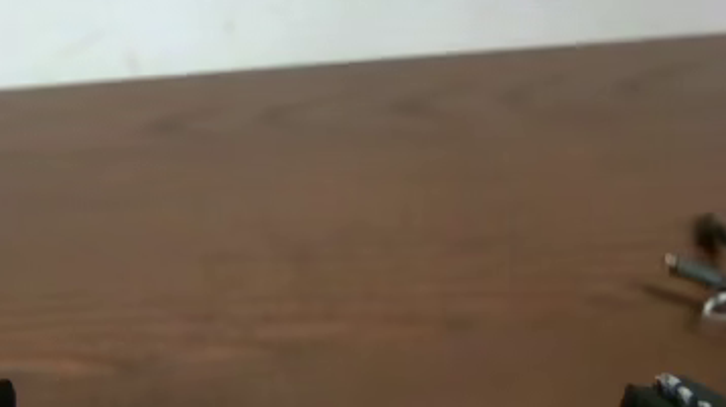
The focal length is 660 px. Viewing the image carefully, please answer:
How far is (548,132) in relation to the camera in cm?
50.6

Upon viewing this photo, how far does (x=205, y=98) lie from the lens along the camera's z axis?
0.55m

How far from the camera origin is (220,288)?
35.8cm

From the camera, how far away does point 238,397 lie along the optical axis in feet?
0.98

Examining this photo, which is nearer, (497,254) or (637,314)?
(637,314)

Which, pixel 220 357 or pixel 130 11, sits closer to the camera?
pixel 220 357

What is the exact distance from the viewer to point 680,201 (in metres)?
0.43

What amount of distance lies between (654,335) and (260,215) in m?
0.23

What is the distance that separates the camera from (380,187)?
0.44 metres

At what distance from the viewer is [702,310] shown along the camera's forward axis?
351mm

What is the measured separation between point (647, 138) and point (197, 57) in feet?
1.25

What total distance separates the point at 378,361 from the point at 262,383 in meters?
0.06

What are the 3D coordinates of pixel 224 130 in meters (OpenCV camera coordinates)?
(-0.109, -0.057, 0.505)

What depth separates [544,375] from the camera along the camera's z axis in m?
0.31

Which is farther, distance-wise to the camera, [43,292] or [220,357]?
[43,292]

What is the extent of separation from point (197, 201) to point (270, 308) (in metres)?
0.12

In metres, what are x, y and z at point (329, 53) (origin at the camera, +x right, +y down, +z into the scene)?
(-0.032, -0.140, 0.609)

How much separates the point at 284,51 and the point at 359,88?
0.277 feet

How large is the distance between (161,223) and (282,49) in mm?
251

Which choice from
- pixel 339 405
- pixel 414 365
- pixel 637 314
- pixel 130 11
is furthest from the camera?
pixel 130 11

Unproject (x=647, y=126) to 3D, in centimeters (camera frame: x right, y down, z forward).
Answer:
(21.7, -5.9, 51.7)

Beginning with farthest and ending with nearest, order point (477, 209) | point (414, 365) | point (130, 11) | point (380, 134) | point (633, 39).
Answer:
point (633, 39)
point (130, 11)
point (380, 134)
point (477, 209)
point (414, 365)

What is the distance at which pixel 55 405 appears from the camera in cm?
29.0
